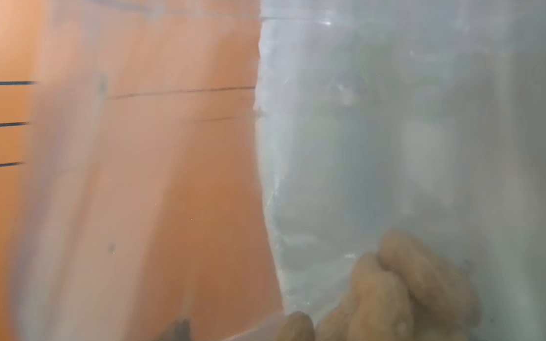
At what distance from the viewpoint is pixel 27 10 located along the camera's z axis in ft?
0.90

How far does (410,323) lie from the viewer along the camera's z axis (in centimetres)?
8.2

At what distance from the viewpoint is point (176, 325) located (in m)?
0.09

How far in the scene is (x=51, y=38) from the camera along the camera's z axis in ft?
0.94

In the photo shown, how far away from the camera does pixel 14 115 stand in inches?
12.44

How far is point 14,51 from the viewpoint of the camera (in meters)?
0.29

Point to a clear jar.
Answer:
(162,105)
